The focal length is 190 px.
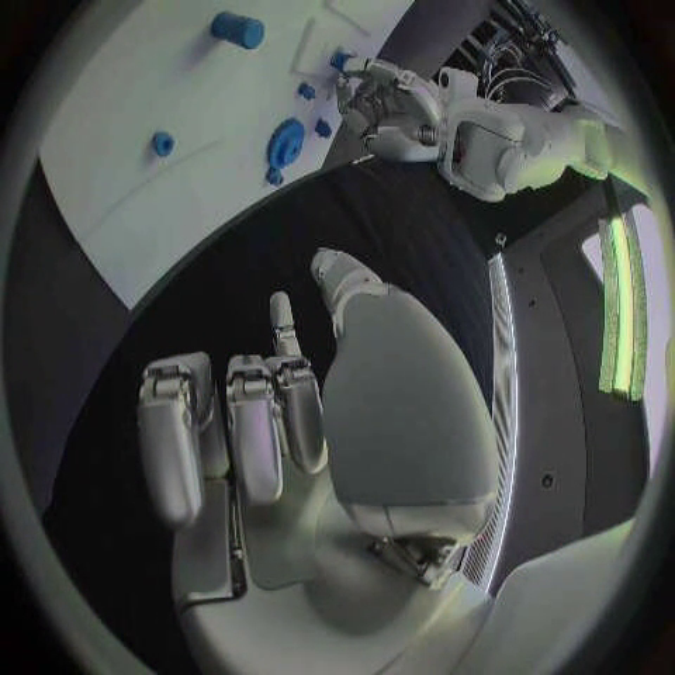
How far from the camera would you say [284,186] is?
286 millimetres

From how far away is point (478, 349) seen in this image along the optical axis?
3.773 feet

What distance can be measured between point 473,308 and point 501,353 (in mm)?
425

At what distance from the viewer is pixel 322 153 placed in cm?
30.3

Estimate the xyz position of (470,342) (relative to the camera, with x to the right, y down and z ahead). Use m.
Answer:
(0.965, 0.031, 1.114)

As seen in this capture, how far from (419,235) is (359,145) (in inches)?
36.45

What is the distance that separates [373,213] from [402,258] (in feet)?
0.86

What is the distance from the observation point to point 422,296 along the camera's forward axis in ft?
3.18

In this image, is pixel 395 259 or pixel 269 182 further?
pixel 395 259

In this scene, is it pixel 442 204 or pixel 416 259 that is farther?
pixel 442 204

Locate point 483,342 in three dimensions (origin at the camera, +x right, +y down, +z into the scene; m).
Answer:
(1.190, 0.035, 1.212)

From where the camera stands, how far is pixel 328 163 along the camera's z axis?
1.163ft

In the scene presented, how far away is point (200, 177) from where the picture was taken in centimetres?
13.2

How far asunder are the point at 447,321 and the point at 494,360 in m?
0.67

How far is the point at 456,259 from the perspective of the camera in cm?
134.9

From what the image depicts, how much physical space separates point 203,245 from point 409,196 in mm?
1544

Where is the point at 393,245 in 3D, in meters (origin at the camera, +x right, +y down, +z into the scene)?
(0.330, -0.401, 0.955)

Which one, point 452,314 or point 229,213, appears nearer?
point 229,213

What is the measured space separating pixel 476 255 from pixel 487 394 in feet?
4.38

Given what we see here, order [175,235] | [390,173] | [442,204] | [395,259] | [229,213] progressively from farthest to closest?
[442,204] > [390,173] > [395,259] > [229,213] > [175,235]

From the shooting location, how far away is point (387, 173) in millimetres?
1211

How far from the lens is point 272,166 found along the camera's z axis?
21.2 cm

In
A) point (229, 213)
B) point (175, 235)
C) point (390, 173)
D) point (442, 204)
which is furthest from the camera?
point (442, 204)
